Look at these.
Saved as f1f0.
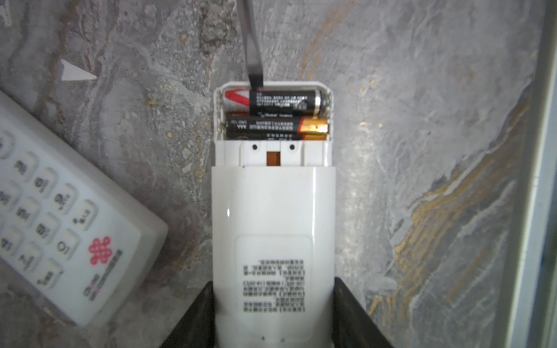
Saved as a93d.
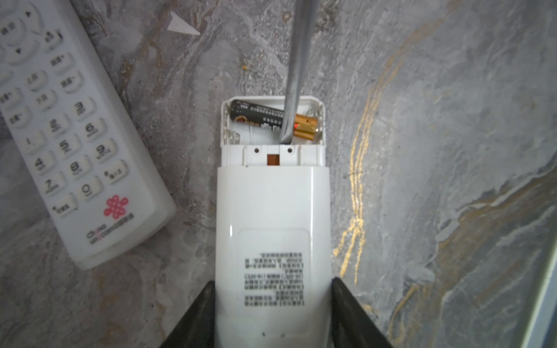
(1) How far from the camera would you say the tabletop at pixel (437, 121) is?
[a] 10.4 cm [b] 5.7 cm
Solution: [a]
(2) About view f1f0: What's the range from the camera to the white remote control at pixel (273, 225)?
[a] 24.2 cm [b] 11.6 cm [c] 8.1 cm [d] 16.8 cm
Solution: [c]
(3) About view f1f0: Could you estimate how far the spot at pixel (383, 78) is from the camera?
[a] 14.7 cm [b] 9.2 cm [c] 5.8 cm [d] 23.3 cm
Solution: [b]
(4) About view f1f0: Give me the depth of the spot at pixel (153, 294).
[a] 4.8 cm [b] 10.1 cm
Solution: [b]
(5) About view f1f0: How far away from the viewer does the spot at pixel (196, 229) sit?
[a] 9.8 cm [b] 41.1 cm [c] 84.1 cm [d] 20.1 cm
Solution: [a]
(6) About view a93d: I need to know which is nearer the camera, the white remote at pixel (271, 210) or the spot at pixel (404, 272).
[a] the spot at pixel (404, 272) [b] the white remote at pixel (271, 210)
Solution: [b]
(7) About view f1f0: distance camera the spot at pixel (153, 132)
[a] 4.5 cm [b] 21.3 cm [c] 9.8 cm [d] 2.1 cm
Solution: [c]
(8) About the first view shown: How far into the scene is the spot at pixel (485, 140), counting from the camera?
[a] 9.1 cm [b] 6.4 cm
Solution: [a]
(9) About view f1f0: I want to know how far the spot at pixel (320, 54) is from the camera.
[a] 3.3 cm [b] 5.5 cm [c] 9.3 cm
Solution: [c]
